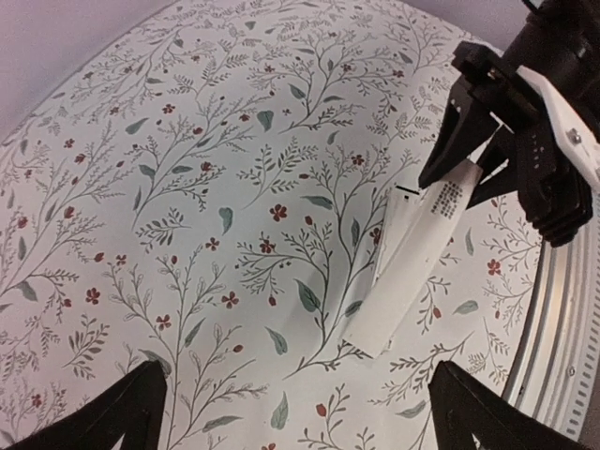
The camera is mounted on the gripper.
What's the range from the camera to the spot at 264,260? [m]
Its depth is about 0.28 metres.
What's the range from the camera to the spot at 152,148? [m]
Its depth is about 0.33 metres.
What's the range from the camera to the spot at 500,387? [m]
Its depth is about 0.23 metres.
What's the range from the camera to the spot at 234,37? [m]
Its depth is about 0.43 metres.
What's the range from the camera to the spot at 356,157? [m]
Its depth is about 0.33 metres.
